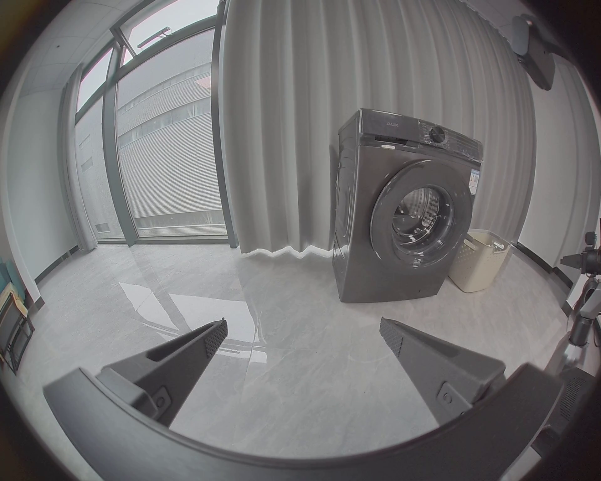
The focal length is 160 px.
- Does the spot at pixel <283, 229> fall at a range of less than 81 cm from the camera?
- No.
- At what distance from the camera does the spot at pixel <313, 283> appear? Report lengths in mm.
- 951 mm.
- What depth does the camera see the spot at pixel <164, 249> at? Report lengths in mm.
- 1352 mm.
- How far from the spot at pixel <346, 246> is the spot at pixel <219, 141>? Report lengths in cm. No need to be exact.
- 107 cm.
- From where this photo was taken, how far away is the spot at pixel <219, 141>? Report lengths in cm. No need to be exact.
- 95 cm.
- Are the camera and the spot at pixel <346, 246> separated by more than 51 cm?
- Yes.
